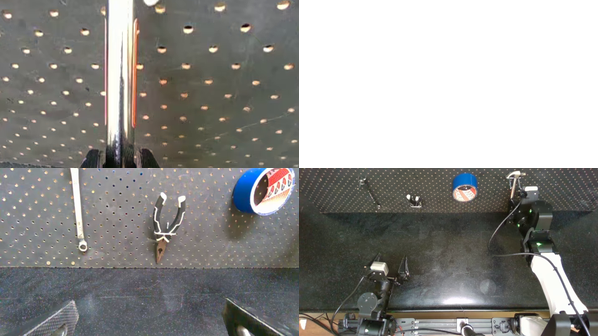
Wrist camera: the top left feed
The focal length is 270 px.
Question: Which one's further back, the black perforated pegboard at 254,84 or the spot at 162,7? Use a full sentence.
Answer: Looking at the black perforated pegboard at 254,84 and the spot at 162,7, the one further back is the black perforated pegboard at 254,84.

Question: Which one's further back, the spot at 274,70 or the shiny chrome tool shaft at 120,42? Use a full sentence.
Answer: Looking at the spot at 274,70 and the shiny chrome tool shaft at 120,42, the one further back is the spot at 274,70.

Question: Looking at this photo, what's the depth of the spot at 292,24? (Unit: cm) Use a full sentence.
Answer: The camera is separated from the spot at 292,24 by 13.5 centimetres.

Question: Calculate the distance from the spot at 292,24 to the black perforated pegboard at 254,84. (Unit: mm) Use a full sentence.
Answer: The distance from the spot at 292,24 to the black perforated pegboard at 254,84 is 45 millimetres.

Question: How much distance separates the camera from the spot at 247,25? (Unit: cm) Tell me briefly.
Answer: The depth of the spot at 247,25 is 13.7 centimetres.

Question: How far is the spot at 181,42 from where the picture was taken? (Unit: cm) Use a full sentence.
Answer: Seen from the camera, the spot at 181,42 lies at a depth of 14.6 centimetres.

